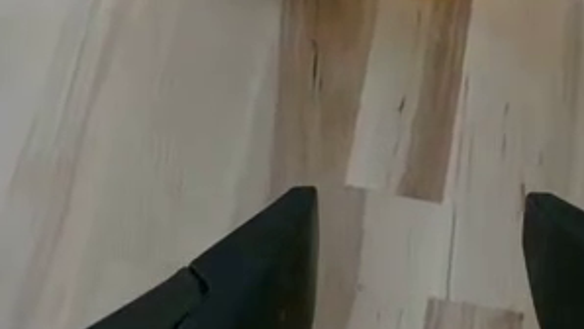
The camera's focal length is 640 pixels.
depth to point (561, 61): 11.4 in.
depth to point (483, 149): 11.1 in.
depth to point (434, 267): 10.8 in.
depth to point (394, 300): 10.7 in.
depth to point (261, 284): 3.0 in.
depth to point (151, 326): 2.7 in.
